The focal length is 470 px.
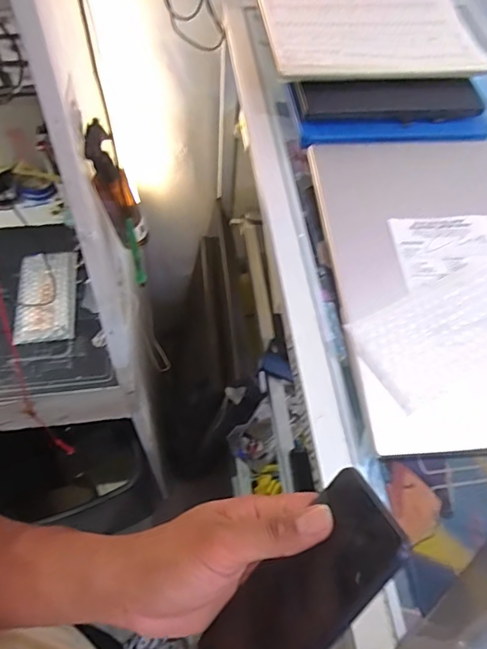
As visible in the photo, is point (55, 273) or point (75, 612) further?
point (55, 273)

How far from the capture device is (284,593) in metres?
0.296

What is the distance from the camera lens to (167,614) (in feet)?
0.887

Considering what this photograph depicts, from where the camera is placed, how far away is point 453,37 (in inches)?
22.96

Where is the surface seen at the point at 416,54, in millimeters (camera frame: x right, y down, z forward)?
(205, -319, 570)

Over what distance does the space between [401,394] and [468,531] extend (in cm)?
11.0

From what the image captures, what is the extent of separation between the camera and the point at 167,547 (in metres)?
0.274

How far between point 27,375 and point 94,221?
313 mm

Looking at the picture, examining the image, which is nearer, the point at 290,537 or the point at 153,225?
the point at 290,537

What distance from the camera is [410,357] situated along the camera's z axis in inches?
15.48

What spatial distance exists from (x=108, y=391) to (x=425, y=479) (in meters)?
0.469

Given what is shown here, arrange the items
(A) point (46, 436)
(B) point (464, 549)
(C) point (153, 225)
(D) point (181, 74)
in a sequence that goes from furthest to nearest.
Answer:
(C) point (153, 225)
(A) point (46, 436)
(D) point (181, 74)
(B) point (464, 549)

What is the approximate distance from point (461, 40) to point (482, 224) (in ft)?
0.868

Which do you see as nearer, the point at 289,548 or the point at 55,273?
the point at 289,548

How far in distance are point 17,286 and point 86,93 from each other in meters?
0.313

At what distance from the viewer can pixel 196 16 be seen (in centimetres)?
69.8

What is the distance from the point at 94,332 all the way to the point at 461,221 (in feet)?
1.731

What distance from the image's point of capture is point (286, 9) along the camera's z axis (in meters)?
0.598

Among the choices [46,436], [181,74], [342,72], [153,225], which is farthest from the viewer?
[153,225]

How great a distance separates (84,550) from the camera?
0.964 ft

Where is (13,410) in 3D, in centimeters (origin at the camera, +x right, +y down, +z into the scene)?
(-34.2, 12.7, 69.7)

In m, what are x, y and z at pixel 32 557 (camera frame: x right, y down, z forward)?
(-0.138, 0.152, 0.304)

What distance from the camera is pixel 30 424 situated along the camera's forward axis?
752 mm
